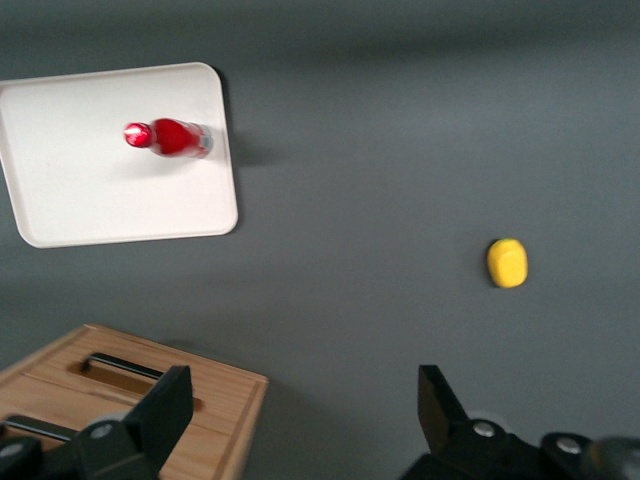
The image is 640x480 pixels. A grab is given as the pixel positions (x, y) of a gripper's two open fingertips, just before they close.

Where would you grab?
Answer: [[155, 157], [156, 116]]

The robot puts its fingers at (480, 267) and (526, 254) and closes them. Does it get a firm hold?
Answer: Yes

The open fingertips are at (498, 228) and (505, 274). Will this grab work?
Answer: No

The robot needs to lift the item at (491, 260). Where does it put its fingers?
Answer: [[489, 283], [519, 238]]

